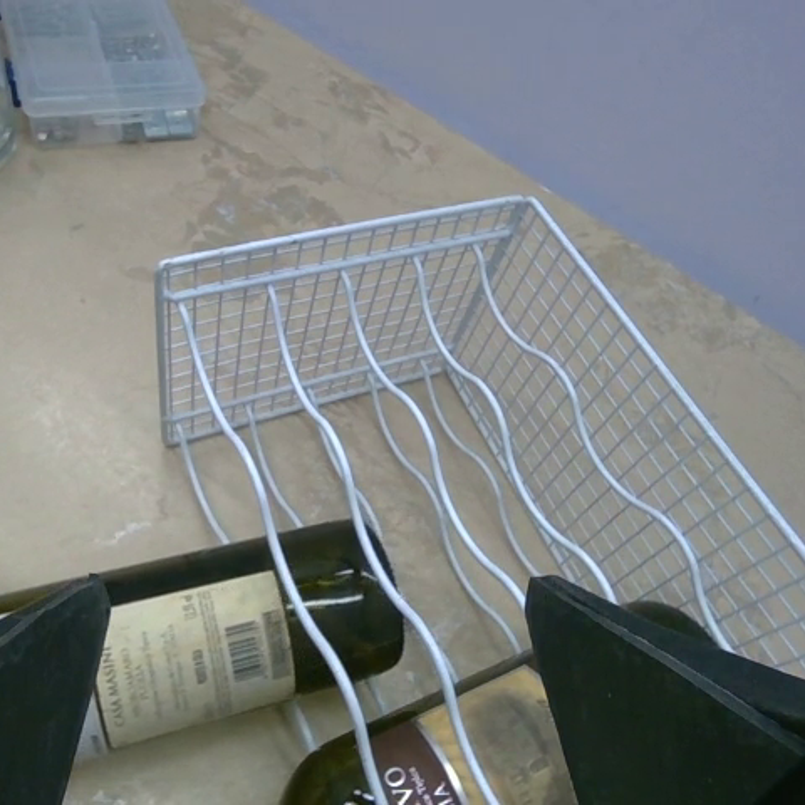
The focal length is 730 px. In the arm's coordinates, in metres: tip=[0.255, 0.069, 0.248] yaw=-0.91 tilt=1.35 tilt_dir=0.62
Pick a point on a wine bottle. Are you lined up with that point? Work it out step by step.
Wine bottle: at (208, 649)
Spot straight below the gripper: (233, 781)
Error right in the image ≈ -0.018 m
Error up in the image ≈ 0.038 m
Image right, in the arm's axes = (cos(yaw), sin(yaw)) = (cos(-0.91), sin(-0.91)) = (0.614, -0.790)
Image up, in the arm's axes = (-sin(yaw), cos(yaw)) = (0.790, 0.614)
Move = error right × image right + error up × image up = -0.018 × (0.614, -0.790) + 0.038 × (0.790, 0.614) = (0.019, 0.038) m
Target = tip + move = (0.255, 0.069) + (0.019, 0.038) = (0.274, 0.107) m
Length of the move = √(0.019² + 0.038²) = 0.042 m
Lined up (within 0.02 m)? 0.042 ≥ 0.02, so no
